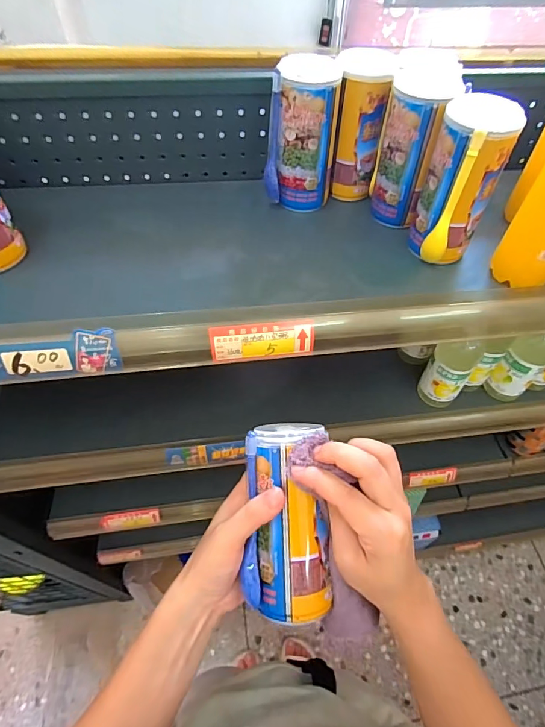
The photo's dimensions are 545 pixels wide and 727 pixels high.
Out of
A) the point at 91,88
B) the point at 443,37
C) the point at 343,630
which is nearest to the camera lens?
the point at 343,630

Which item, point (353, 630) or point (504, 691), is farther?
point (504, 691)

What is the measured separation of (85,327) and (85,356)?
27 mm

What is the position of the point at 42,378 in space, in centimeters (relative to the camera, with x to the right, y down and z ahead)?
(-20.4, 1.3, 37.0)

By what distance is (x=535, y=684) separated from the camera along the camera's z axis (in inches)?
48.02

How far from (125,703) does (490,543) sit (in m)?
1.54

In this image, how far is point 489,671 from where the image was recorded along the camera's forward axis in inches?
49.12

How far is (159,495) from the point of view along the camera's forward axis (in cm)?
84.7

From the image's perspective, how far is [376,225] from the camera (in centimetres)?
46.9

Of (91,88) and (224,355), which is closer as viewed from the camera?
(224,355)

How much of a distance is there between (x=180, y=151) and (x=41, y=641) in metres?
1.45

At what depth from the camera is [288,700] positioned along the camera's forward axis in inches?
15.63

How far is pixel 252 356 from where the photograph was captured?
0.38 meters

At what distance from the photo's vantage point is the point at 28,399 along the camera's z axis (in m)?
0.64

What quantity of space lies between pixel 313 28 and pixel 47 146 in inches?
60.21

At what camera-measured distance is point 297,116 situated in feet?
1.33

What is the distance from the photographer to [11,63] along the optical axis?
0.67m

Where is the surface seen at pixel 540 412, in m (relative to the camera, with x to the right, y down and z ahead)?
(0.461, 0.082, 0.677)

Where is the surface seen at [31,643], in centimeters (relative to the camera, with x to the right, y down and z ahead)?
(-71.3, 82.9, 125.6)

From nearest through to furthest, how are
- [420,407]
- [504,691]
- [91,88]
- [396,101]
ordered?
[396,101], [91,88], [420,407], [504,691]

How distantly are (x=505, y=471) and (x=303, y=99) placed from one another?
80.5cm

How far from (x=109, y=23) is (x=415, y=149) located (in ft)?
5.50
